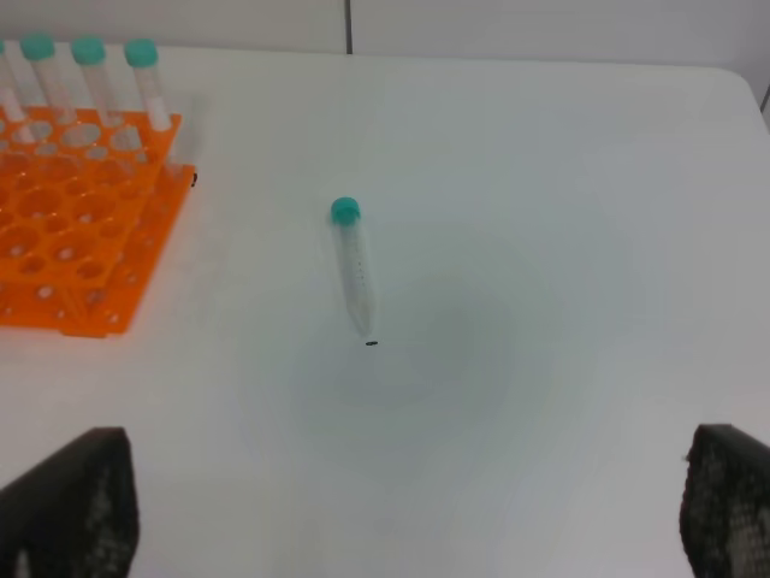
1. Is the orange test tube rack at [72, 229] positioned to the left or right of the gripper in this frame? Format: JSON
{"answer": "left"}
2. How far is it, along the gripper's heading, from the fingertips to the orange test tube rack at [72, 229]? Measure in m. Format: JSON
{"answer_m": 0.350}
